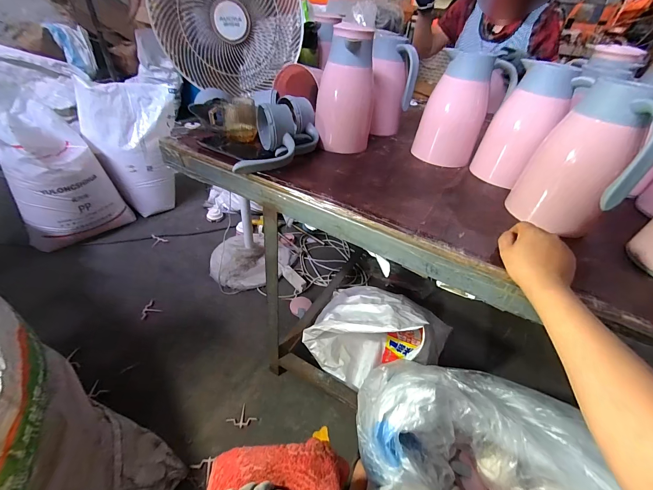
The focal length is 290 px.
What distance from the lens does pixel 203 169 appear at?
65.7 centimetres

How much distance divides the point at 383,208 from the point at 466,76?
0.365m

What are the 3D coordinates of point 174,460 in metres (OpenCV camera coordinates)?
(-0.401, 0.566, 0.766)

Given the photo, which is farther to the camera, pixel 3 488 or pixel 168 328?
pixel 168 328

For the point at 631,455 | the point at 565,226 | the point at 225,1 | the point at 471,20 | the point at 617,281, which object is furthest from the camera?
the point at 471,20

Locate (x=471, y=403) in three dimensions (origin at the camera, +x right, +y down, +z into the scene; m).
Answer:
(0.285, 0.313, 0.573)

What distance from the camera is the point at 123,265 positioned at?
4.340 feet

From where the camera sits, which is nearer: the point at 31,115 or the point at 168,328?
the point at 168,328

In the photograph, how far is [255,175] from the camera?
581mm

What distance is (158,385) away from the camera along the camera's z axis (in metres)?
0.961

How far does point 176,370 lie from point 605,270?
116.4 centimetres

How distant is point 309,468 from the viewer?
475 mm

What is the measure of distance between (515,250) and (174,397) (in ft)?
3.390

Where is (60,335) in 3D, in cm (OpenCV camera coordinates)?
(-102.1, 34.8, 111.7)

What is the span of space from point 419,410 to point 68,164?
66.72 inches

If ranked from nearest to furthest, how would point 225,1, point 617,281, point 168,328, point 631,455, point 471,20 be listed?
point 631,455 → point 617,281 → point 225,1 → point 168,328 → point 471,20

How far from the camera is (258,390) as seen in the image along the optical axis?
3.137ft

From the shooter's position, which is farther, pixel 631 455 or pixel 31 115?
pixel 31 115

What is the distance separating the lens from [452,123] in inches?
26.40

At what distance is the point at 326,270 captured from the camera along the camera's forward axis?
4.628ft

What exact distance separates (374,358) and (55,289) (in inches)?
49.41

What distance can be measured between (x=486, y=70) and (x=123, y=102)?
5.172 feet

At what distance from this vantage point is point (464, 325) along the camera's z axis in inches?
48.36
